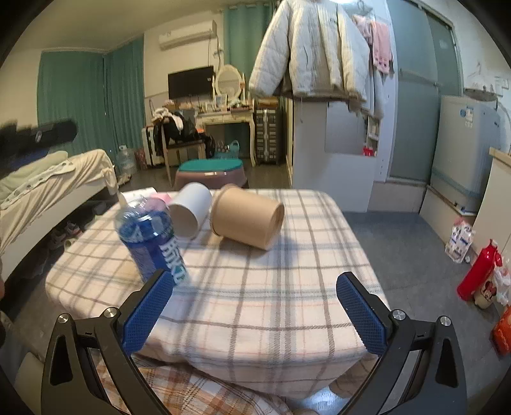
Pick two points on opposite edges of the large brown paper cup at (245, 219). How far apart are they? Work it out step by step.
Real size ≈ 7.4 cm
Edges: (238, 241), (254, 193)
Size in pixels = √((254 − 238)² + (241 − 193)²) = 51 px
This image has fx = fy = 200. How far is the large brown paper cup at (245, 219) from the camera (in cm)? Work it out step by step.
Distance from the camera = focal length × real size / size in pixels = 200 × 7.4 / 51 = 29.0 cm
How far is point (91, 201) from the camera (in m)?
1.547
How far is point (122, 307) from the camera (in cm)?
6.6
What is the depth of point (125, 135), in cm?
282.1
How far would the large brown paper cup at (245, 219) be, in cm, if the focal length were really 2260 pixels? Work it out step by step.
Distance from the camera = focal length × real size / size in pixels = 2260 × 7.4 / 51 = 327.9 cm
